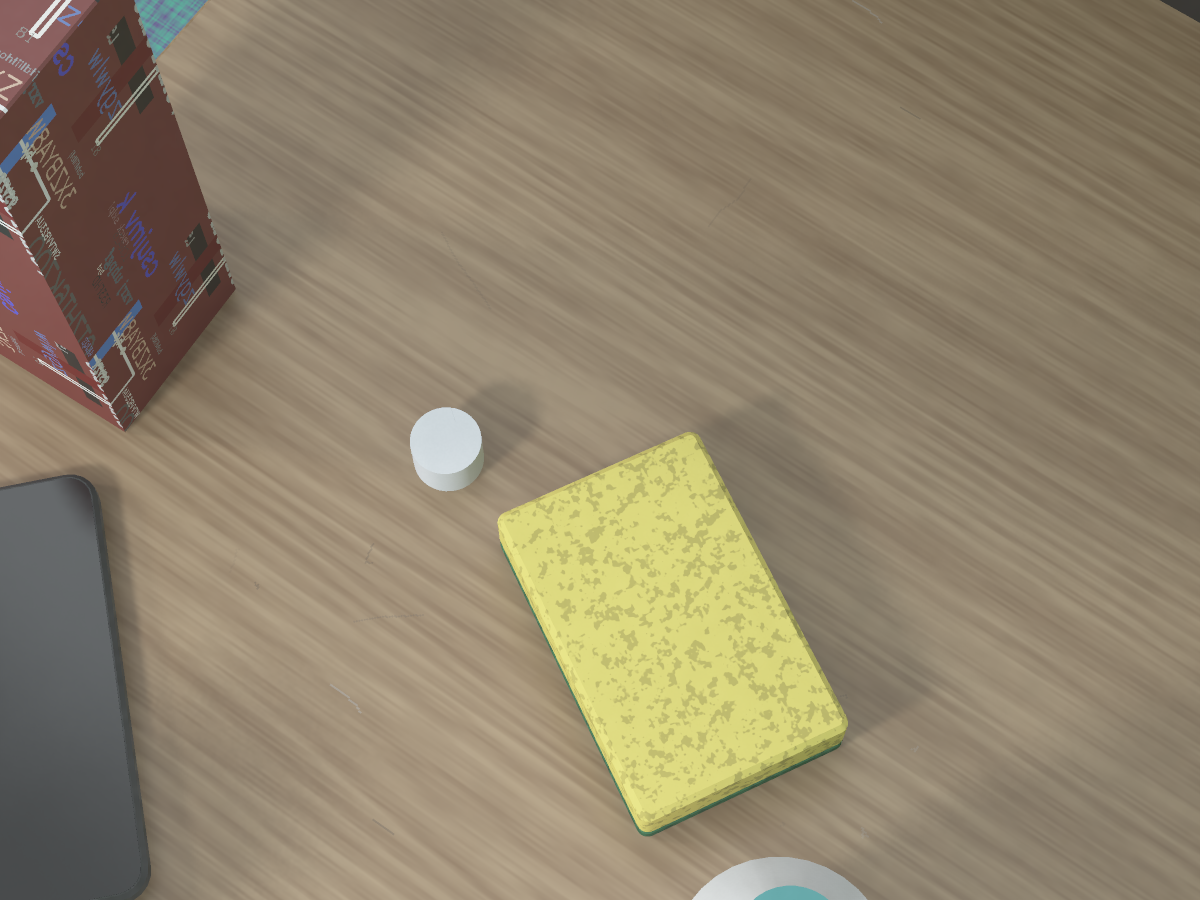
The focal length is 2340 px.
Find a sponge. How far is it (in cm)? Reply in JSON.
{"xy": [671, 633], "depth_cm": 75.4}
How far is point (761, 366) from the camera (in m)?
0.816
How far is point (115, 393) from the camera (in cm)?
78.3
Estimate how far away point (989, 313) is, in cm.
82.2
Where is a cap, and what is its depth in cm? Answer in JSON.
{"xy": [447, 449], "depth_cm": 78.7}
